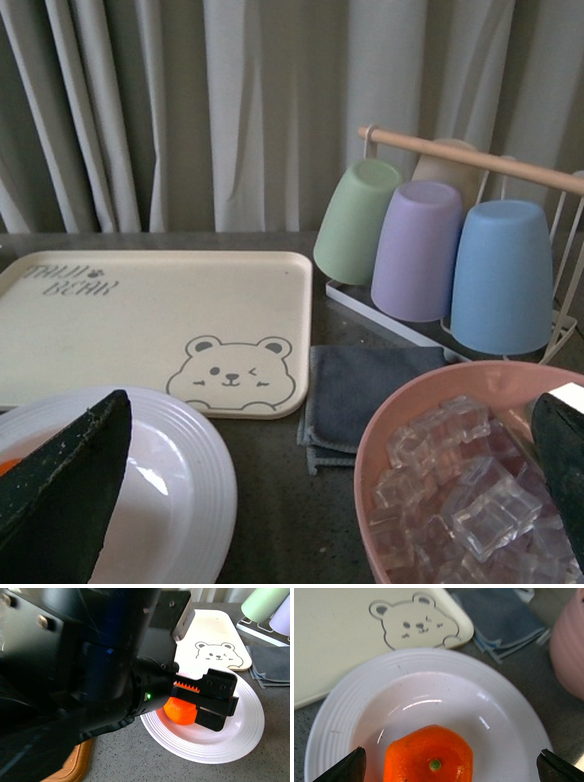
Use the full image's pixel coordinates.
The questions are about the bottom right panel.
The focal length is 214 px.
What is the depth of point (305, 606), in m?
0.248
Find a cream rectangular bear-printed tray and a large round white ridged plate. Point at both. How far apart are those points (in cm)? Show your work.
Cream rectangular bear-printed tray: at (325, 632), depth ≈ 23.7 cm
Large round white ridged plate: at (330, 734), depth ≈ 15.8 cm
Gap across the image ≈ 11.4 cm
Depth gap = 23.7 - 15.8 = 7.9 cm
Total distance = √(gap across the image² + depth gap²) = √(11.4² + 7.9²) = 13.9 cm
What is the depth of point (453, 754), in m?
0.148
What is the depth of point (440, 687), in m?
0.221
